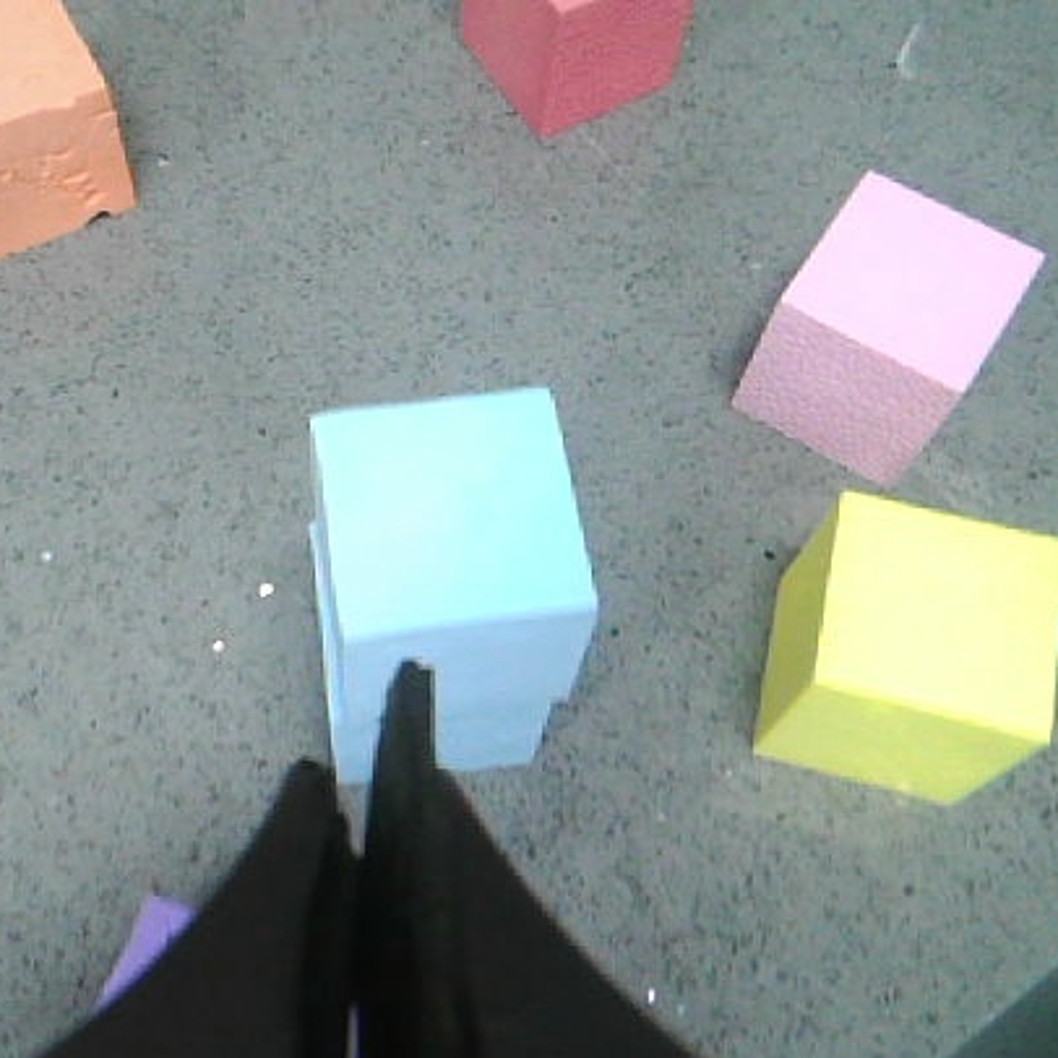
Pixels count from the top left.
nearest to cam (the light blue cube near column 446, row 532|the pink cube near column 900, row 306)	light blue cube
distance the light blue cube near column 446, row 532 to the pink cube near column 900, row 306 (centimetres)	19
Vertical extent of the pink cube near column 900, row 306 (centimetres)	6
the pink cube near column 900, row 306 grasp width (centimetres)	6
